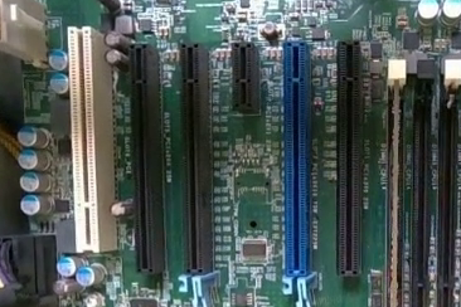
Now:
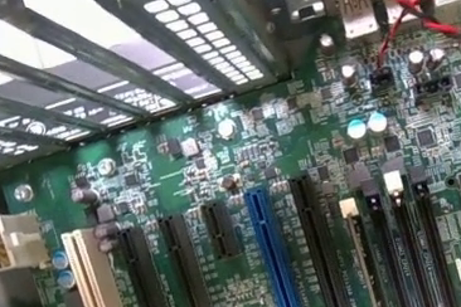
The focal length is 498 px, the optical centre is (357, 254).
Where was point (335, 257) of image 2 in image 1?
[362, 146]
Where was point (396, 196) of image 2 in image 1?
[451, 91]
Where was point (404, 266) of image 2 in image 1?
[433, 177]
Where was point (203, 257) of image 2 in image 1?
[217, 106]
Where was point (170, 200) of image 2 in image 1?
[200, 33]
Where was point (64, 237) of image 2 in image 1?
[71, 31]
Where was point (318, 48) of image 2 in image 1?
out of view
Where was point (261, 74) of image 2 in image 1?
out of view
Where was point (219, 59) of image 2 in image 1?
out of view
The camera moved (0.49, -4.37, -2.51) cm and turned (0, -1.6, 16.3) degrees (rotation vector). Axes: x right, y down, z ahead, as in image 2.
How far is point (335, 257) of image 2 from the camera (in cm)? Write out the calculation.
Match in image 1: (362, 146)
Lens distortion: small
Without the rotation = (362, 146) rotated by (0, 1.6, -16.3) degrees = (345, 147)
Disparity in y = 147 − 257 = -110 px
Pixels from centre = 147 − 254 = -107 px
Depth = (focal length × move down − pixels from centre × move ahead) ÷ disparity = (498 × (-4.37) − (-107) × (-2.51)) ÷ (-110) = (-2176.26 − 268.57) ÷ (-110) = -2444.83 ÷ (-110) = 22.2 cm
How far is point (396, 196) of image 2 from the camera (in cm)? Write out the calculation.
Match in image 1: (451, 91)
Lens distortion: small
Without the rotation = (451, 91) rotated by (0, 1.6, -16.3) degrees = (415, 68)
Disparity in y = 68 − 196 = -128 px
Pixels from centre = 68 − 254 = -186 px
Depth = (focal length × move down − pixels from centre × move ahead) ÷ disparity = (498 × (-4.37) − (-186) × (-2.51)) ÷ (-128) = (-2176.26 − 466.86) ÷ (-128) = -2643.12 ÷ (-128) = 20.6 cm
